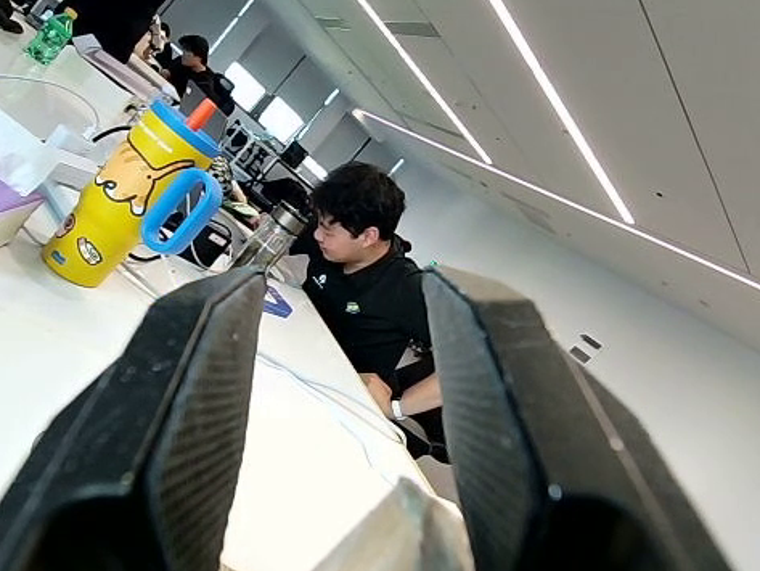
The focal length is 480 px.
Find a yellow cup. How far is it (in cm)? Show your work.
Location: (155, 168)
Edge pixels: (81, 285), (202, 134)
Size in the image = √((202 - 81)² + (285 - 134)²) = 193 px
Actual size ≈ 18.0 cm
Depth = focal length · actual size / size in the image = 480 · 18.0 / 193 = 44.8 cm
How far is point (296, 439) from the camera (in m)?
0.513
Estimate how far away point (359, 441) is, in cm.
63.0
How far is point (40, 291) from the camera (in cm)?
40.8
